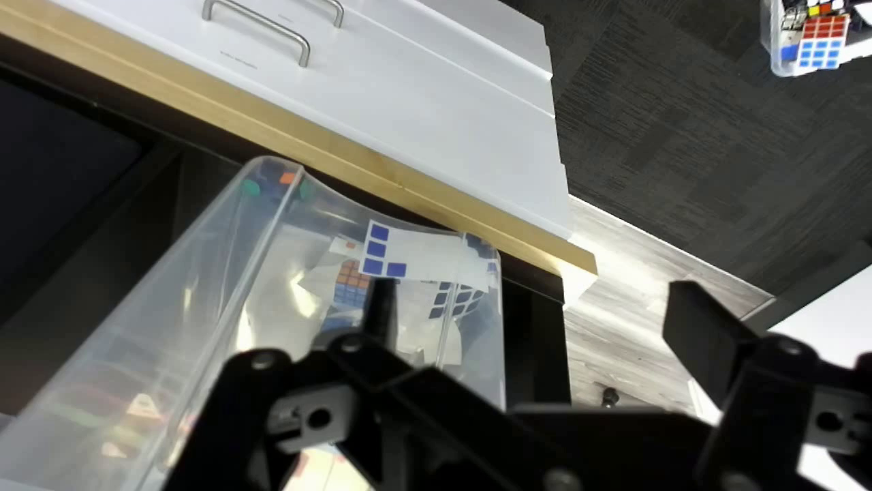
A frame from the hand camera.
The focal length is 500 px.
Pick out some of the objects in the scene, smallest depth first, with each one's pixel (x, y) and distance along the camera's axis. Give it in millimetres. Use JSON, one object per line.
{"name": "clear plastic container", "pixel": [281, 258], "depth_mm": 375}
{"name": "rubik's cube", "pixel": [351, 288], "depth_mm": 396}
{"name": "white drawer cabinet", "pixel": [362, 81], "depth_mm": 572}
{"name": "rubik's cube", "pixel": [823, 39], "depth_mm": 1007}
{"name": "clear plastic container", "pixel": [791, 54], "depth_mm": 1070}

